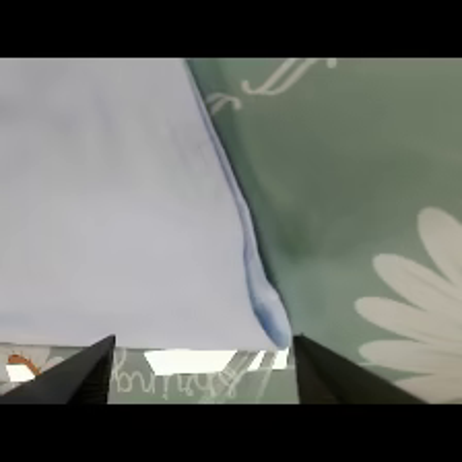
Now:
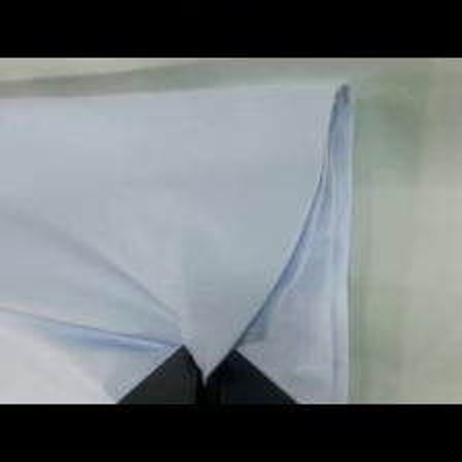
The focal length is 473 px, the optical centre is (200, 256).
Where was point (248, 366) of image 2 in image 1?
on the gripper
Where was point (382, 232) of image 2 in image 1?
out of view
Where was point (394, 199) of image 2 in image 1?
out of view
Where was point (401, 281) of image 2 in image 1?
out of view
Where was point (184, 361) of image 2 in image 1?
on the gripper
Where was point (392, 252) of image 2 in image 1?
out of view
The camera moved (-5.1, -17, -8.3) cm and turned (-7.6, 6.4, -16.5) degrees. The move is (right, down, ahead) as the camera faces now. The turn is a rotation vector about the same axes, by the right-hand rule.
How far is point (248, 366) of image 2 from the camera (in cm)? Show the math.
Match in image 1: it moves with the camera, so can't triangulate
Depth by eye ≈ 16.0 cm
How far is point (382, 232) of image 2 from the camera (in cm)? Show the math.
Match in image 1: out of view, so can't triangulate
Depth by eye ≈ 19.4 cm
